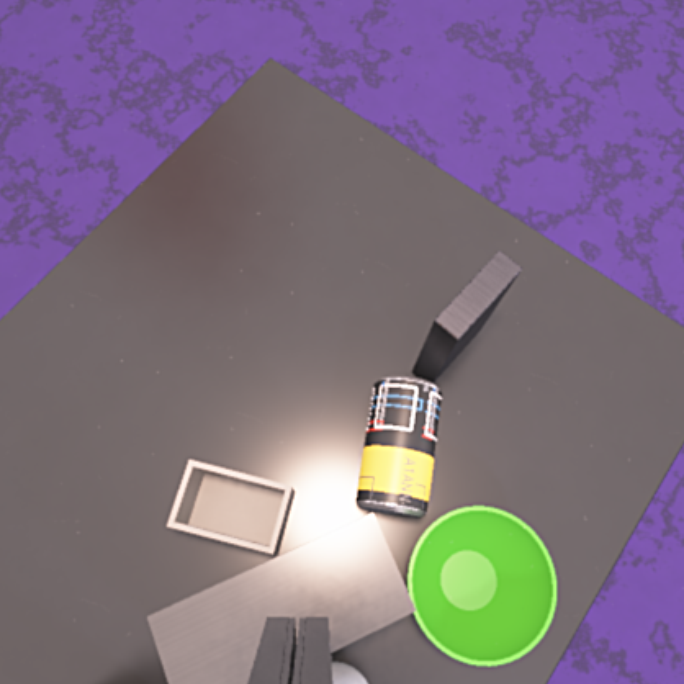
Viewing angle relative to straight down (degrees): 20
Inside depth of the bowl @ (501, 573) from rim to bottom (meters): 0.052
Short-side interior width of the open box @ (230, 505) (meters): 0.049
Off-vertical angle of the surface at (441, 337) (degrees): 1
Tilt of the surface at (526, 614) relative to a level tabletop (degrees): 58
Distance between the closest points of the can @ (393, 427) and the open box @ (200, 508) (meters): 0.057
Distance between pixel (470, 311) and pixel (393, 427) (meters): 0.126
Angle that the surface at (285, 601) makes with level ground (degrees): 0
